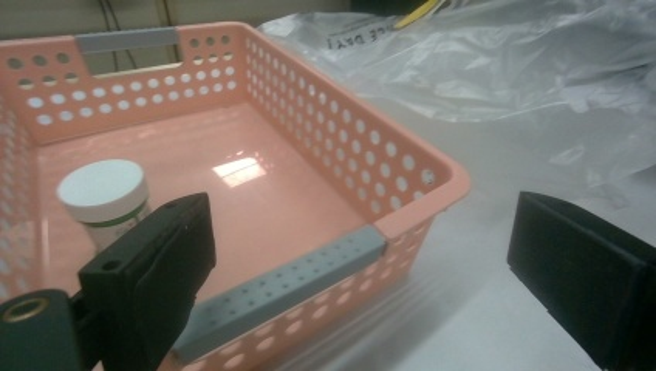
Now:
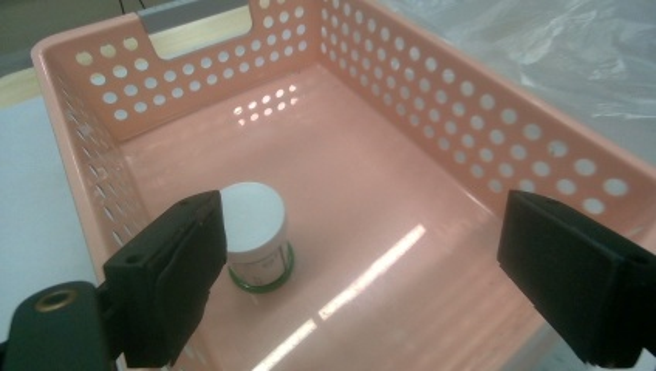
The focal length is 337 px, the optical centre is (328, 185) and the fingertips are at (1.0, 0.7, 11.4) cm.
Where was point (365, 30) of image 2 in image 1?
[280, 73]
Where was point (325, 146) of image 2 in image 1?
[232, 163]
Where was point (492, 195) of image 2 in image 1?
[361, 203]
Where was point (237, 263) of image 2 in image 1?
[91, 224]
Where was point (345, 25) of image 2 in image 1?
[268, 71]
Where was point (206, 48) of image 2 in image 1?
[137, 74]
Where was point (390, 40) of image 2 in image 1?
[296, 81]
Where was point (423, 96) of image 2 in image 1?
[315, 123]
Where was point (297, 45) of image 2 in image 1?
[226, 84]
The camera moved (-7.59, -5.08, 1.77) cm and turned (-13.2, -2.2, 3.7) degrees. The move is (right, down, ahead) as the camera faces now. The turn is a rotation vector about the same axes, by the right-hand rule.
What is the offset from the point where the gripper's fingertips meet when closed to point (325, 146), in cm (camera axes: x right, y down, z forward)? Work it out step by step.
Same point in image 1: (232, 163)
Lens distortion: small
With the camera's turn undone = (232, 163) rotated by (13.2, 2.2, -3.7) degrees = (238, 89)
Parallax in x = 238 - 325 = -87 px
Pixels from centre = 238 - 328 = -90 px
Depth = (focal length * move right - pixels from centre * move ahead) / parallax = (337 * (-7.59) - (-90) * 1.77) / (-87) = (-2557.83 - (-159.3)) / (-87) = -2398.53 / (-87) = 27.6 cm
Right of the camera = (x - centre x) * depth / focal length = (325 - 328) * 27.6 / 337 = -0.2 cm
Down from the camera = (y - centre y) * depth / focal length = (146 - 185) * 27.6 / 337 = -3.2 cm
Offset = (right, down, depth) - fingertips = (-0.2, -3.2, 27.6) - (1.0, 0.7, 11.4) = (-1.2, -3.9, 16.2) cm
Between the fingers? no
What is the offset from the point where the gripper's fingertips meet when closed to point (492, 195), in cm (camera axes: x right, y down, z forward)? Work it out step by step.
Same point in image 1: (361, 203)
Lens distortion: small
With the camera's turn undone = (361, 203) rotated by (13.2, 2.2, -3.7) degrees = (373, 122)
Parallax in x = 373 - 492 = -119 px
Pixels from centre = 373 - 328 = 45 px
Depth = (focal length * move right - pixels from centre * move ahead) / parallax = (337 * (-7.59) - 45 * 1.77) / (-119) = (-2557.83 - 79.65) / (-119) = -2637.48 / (-119) = 22.2 cm
Right of the camera = (x - centre x) * depth / focal length = (492 - 328) * 22.2 / 337 = 10.8 cm
Down from the camera = (y - centre y) * depth / focal length = (195 - 185) * 22.2 / 337 = 0.7 cm
Offset = (right, down, depth) - fingertips = (10.8, 0.7, 22.2) - (1.0, 0.7, 11.4) = (9.8, 0.0, 10.8) cm
Between the fingers? no
